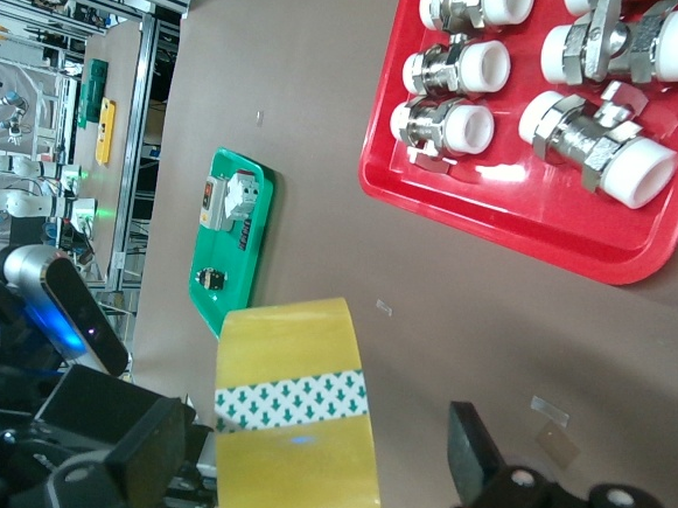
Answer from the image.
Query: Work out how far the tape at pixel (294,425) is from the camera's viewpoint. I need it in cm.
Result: Approximately 16.3 centimetres.
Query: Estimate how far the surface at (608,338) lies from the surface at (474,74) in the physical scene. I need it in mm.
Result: It comes to 235 millimetres.
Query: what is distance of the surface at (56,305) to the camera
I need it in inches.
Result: Somewhere near 10.4 inches.
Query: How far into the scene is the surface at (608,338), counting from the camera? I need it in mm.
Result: Estimated at 319 millimetres.
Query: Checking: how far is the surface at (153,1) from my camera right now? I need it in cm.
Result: The surface at (153,1) sits about 129.9 centimetres away.
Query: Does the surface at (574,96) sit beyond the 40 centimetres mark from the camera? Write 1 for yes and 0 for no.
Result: 0
